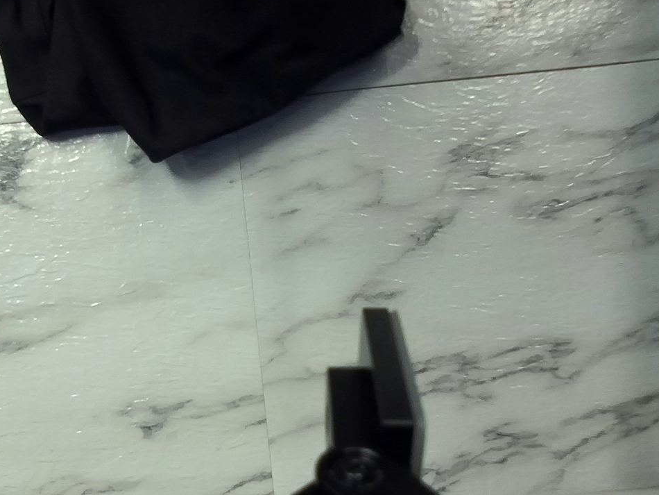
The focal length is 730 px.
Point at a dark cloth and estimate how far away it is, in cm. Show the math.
Pixel: (168, 40)
Endpoints: (1, 53), (367, 53)
Size in the image = 367 - 1 = 366 px
Real size ≈ 22.3 cm
Depth = focal length * real size / size in the image = 730 * 22.3 / 366 = 44.5 cm
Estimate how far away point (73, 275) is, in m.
0.470
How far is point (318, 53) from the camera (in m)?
0.439
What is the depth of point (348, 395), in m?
0.130
